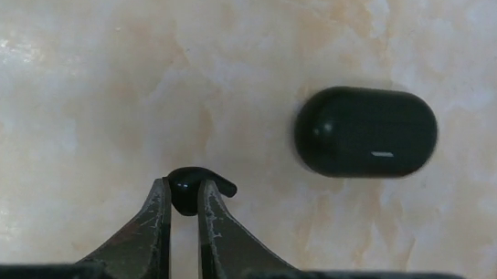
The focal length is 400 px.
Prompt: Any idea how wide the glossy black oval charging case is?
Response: 4 centimeters

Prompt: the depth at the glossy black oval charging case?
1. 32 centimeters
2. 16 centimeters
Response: 2.

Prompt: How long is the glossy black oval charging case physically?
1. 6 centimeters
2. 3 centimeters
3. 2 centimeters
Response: 1.

